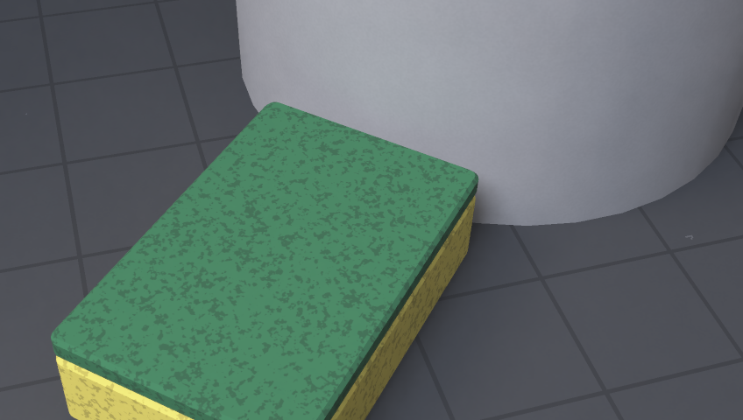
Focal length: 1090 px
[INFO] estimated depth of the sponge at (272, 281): 0.245 metres
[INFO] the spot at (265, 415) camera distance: 0.218 metres
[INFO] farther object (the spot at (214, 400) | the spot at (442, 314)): the spot at (442, 314)
